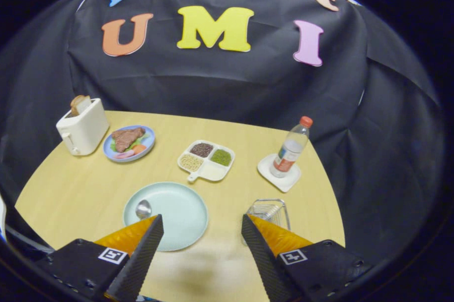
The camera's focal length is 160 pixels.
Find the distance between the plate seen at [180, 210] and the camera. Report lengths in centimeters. 35.7 centimeters
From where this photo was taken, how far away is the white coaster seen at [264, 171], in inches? 18.5 inches
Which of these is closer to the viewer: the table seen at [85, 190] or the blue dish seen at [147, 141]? The table
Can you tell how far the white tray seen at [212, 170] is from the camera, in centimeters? 46.7 centimeters
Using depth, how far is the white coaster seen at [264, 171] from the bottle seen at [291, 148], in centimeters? 12.8 centimeters
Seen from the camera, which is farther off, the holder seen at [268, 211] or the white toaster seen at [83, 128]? The white toaster
